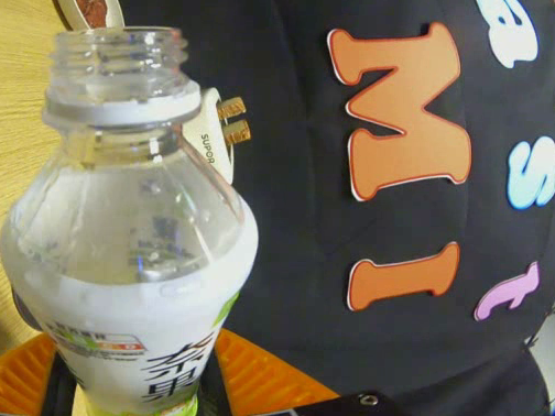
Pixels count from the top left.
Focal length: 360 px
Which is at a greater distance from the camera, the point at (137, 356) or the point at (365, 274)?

the point at (365, 274)

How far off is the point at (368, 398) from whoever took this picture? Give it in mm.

approximately 89 mm

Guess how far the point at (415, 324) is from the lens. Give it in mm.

approximately 859 mm

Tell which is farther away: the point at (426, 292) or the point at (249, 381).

the point at (426, 292)

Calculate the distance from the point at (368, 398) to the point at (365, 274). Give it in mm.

approximately 724 mm

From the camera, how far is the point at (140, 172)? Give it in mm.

approximately 70 mm

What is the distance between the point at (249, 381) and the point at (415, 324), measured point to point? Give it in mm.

approximately 893 mm

